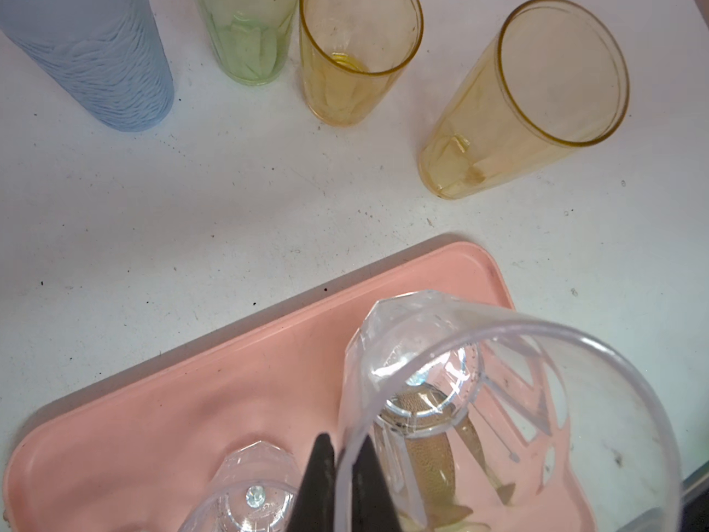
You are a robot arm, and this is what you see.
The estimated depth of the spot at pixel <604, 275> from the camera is three hundred sixty-two millimetres.
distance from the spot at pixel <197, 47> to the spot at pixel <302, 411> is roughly two hundred ninety millimetres
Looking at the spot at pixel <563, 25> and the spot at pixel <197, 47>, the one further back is the spot at pixel <197, 47>.
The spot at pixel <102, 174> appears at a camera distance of two hundred seventy-one millimetres.
